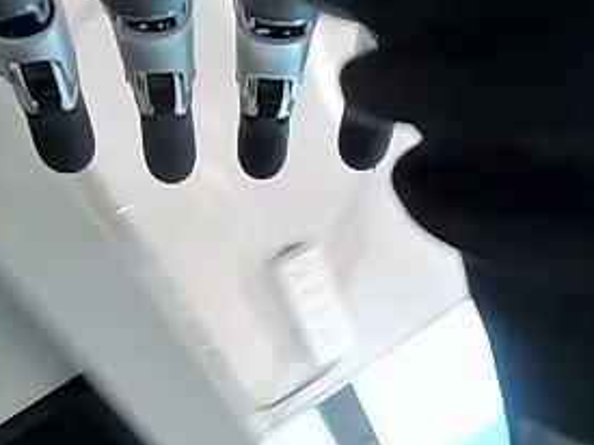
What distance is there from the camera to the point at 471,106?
0.210 ft

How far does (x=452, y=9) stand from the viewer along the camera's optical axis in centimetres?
6.0

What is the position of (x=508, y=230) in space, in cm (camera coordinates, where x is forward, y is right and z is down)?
(6.7, 2.2, 0.1)

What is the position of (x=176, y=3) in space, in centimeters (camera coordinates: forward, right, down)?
(12.9, -2.4, -4.3)

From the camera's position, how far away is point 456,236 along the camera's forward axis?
7.4 cm

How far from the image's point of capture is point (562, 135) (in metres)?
0.060

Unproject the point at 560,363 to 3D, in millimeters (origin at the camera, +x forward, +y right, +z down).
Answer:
(75, 31, 17)

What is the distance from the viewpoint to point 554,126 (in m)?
0.060

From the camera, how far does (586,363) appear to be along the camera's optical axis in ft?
0.239

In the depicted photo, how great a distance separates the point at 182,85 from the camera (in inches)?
7.05

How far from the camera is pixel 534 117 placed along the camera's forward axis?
0.198ft

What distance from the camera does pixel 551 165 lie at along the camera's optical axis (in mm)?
64
